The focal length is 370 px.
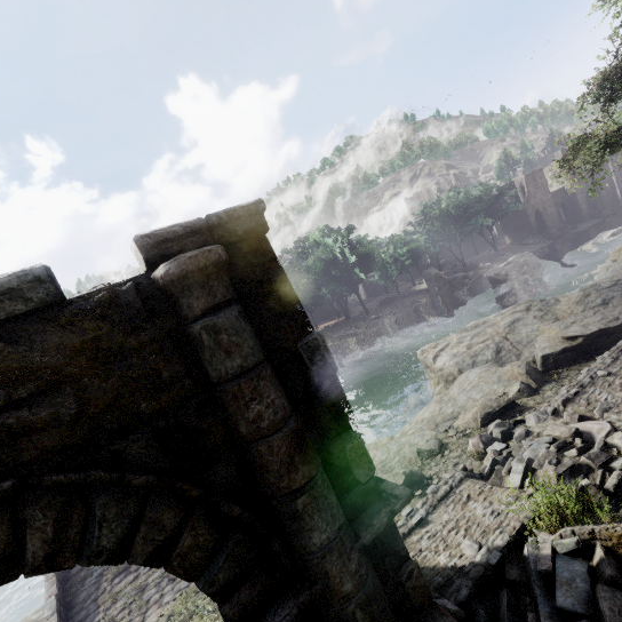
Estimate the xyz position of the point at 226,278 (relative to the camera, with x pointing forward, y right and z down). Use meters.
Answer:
(3.55, -0.81, -0.31)

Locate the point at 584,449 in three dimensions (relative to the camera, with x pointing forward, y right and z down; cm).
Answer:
(691, 525, 267)

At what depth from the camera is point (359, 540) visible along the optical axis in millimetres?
3811

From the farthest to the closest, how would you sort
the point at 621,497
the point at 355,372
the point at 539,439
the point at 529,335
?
the point at 355,372 → the point at 529,335 → the point at 539,439 → the point at 621,497

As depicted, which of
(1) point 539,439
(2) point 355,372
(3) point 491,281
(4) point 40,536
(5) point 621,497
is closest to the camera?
(4) point 40,536

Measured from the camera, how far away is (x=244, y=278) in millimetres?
3868

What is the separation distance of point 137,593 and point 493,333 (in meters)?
16.8

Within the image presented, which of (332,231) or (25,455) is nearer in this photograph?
(25,455)

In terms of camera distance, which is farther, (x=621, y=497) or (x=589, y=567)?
(x=621, y=497)

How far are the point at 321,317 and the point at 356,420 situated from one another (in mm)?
40594

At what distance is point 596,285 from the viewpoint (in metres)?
15.9

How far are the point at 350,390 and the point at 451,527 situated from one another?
2059 cm

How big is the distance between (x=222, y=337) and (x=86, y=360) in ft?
3.69

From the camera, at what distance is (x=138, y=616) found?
9.67 meters

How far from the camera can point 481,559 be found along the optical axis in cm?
540

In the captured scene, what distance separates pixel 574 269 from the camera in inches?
1556

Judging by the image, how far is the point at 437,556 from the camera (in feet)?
19.5

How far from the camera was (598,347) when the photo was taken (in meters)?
12.4

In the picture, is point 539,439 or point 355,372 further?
point 355,372

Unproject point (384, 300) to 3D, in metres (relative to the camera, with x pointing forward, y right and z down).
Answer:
(49.69, 10.00, -1.41)

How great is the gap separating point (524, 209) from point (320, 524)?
69.6m

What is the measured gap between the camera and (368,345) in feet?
118

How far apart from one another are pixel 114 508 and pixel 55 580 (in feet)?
39.2
